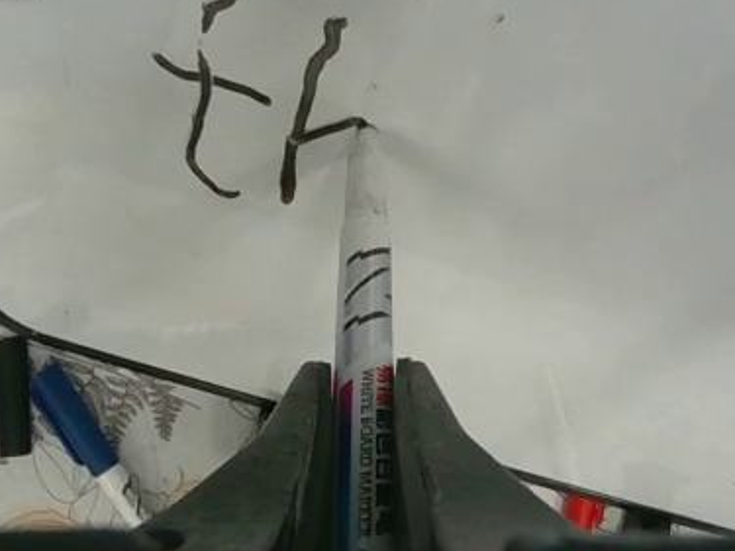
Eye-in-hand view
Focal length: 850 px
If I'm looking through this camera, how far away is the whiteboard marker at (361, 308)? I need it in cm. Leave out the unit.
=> 13.9
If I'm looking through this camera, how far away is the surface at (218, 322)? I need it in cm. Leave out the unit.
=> 26.1
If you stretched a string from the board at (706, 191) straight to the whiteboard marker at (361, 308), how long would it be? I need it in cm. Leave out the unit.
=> 9.1
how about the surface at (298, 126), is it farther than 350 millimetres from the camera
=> No
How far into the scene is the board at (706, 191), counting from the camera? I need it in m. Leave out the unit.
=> 0.185
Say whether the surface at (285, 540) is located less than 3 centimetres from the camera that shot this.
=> No
